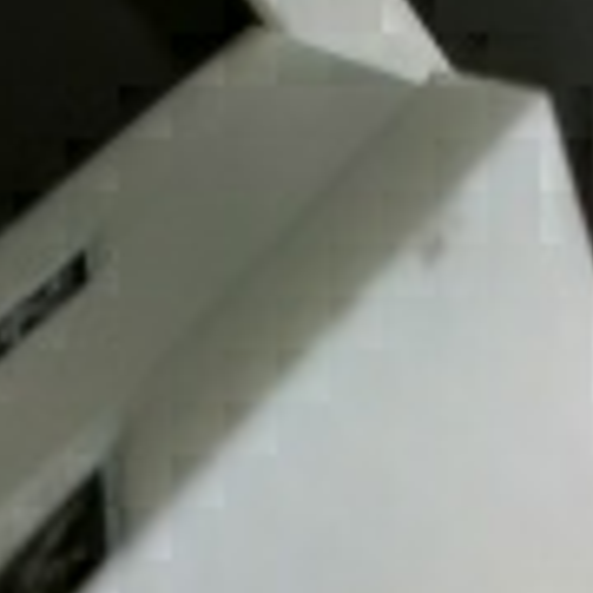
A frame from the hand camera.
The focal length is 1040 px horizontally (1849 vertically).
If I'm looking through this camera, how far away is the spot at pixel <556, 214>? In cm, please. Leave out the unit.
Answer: 10.3
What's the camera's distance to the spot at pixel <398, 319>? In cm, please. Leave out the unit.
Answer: 10.1
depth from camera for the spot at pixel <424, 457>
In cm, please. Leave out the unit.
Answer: 10.3
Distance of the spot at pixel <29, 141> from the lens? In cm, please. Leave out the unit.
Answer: 25.2
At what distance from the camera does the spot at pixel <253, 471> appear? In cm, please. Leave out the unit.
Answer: 10.0
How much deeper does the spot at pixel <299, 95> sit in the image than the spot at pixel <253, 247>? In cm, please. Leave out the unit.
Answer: 4.3
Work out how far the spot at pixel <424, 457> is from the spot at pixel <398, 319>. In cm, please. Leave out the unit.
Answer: 0.8
